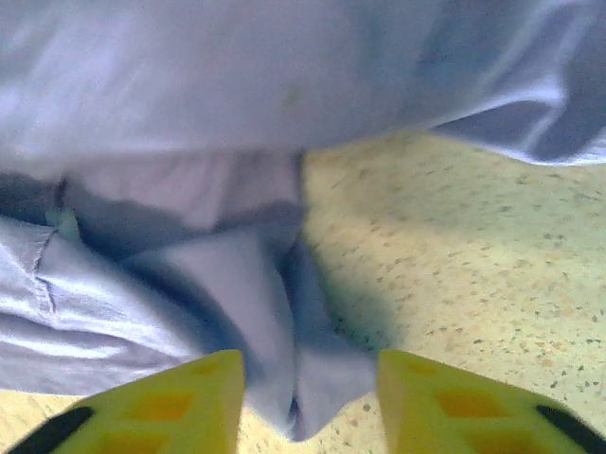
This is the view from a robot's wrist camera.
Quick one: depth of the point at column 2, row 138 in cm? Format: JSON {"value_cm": 15.6}
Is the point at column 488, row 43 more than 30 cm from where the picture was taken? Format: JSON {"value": false}
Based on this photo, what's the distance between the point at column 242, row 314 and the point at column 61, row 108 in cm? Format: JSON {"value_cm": 10.6}
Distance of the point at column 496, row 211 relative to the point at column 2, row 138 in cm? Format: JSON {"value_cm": 21.2}
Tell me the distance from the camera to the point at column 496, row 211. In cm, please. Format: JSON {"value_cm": 15.5}
